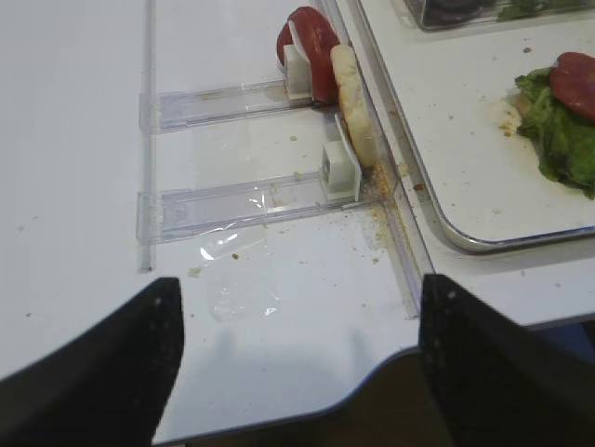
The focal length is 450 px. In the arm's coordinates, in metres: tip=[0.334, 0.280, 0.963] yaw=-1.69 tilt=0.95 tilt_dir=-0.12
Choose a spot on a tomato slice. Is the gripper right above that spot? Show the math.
Tomato slice: pixel (573, 76)
Spot straight below the gripper: (300, 407)
Offset right in the image ≈ 0.204 m
Offset up in the image ≈ 0.215 m
Image right, in the arm's axes = (cos(yaw), sin(yaw)) = (cos(-1.69), sin(-1.69)) = (-0.119, -0.993)
Image up, in the arm's axes = (-sin(yaw), cos(yaw)) = (0.993, -0.119)
Move = offset right * image right + offset up * image up = 0.204 * (-0.119, -0.993) + 0.215 * (0.993, -0.119) = (0.189, -0.228) m
New position = tip + move = (0.334, 0.280) + (0.189, -0.228) = (0.523, 0.052) m
Distance to move = sqrt(0.189^2 + (-0.228)^2) = 0.296 m
Lined up (within 0.02 m)? 0.296 >= 0.02, so no
